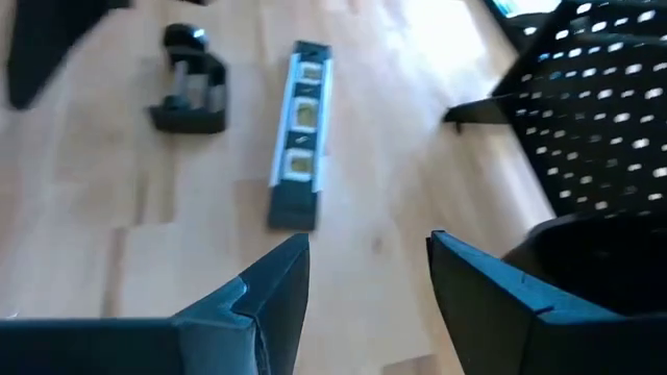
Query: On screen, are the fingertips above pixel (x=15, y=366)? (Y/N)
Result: Y
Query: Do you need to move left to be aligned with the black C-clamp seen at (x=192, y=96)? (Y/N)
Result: Y
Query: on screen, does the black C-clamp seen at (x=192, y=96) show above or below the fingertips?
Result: above
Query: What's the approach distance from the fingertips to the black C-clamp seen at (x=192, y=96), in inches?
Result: 8.2 in
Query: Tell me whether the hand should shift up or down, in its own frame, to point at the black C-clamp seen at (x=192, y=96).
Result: up
